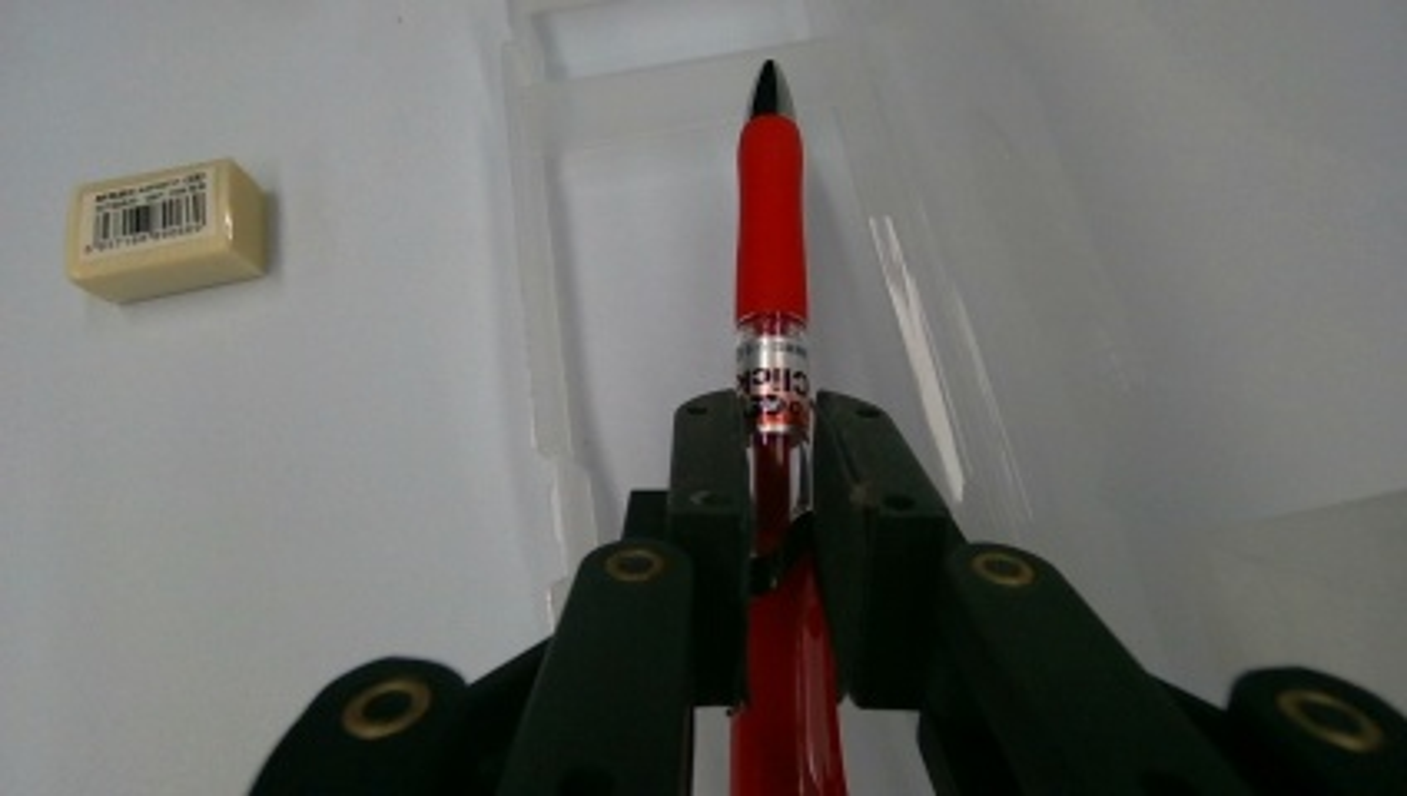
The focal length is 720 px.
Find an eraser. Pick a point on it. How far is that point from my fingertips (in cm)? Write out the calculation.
Where the fingertips would meet: pixel (759, 439), depth ~ 11.2 cm
Eraser: pixel (164, 223), depth ~ 14.4 cm
Forward = object depth - fingertip depth = 14.4 - 11.2 = 3.2 cm
Right of the fingertips ~ -11.7 cm
Down from the fingertips ~ -4.2 cm
Total distance = sqrt(forward**2 + right**2 + down**2) = sqrt(3.2**2 + (-11.7)**2 + (-4.2)**2) = 12.8 cm
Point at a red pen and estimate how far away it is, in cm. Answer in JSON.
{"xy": [788, 761], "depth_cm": 7.9}
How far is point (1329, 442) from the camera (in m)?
0.132
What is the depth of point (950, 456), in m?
0.134
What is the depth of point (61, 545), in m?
0.137
